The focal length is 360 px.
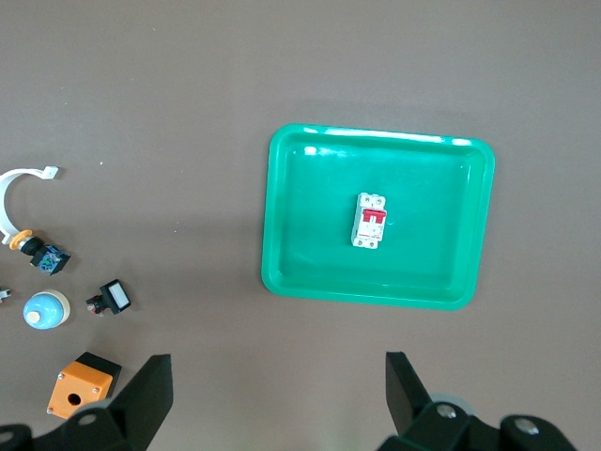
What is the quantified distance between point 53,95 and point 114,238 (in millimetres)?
241

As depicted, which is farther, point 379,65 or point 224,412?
point 224,412

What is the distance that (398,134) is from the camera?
53.3 centimetres

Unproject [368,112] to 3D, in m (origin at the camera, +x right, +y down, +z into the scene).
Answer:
(0.099, -0.173, 0.547)

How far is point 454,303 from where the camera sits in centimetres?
55.8

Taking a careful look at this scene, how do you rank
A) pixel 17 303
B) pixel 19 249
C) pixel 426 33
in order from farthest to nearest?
pixel 17 303 → pixel 19 249 → pixel 426 33

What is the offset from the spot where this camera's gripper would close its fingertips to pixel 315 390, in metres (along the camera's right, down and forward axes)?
(0.032, 0.222, 0.460)

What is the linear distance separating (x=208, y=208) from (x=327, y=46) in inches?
12.00

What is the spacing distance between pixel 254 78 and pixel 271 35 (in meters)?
0.067

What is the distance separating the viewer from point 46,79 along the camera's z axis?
1.841 feet

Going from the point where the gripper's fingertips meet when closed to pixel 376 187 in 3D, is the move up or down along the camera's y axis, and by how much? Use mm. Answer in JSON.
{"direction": "up", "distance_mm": 121}

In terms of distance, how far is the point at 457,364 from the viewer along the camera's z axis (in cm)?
60.4

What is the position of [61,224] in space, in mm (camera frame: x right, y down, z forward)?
(-401, -5, 598)

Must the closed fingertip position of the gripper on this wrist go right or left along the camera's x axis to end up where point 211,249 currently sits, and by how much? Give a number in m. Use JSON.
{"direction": "left", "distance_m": 0.138}

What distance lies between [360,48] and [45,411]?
0.823 meters

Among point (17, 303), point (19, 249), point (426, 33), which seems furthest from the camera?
point (17, 303)

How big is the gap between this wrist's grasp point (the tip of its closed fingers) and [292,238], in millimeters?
422

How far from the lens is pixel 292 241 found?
0.584 metres

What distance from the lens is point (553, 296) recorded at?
1.896ft

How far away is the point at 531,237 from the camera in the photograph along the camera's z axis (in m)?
0.565

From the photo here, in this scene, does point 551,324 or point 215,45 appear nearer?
point 215,45

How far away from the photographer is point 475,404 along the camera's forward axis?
0.614 metres

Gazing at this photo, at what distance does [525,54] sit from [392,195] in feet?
0.909

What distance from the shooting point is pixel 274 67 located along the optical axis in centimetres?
54.2

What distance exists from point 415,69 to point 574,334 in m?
0.494

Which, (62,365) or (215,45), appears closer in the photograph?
(215,45)

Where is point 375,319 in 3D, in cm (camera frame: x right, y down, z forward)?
(11.9, 15.3, 59.8)
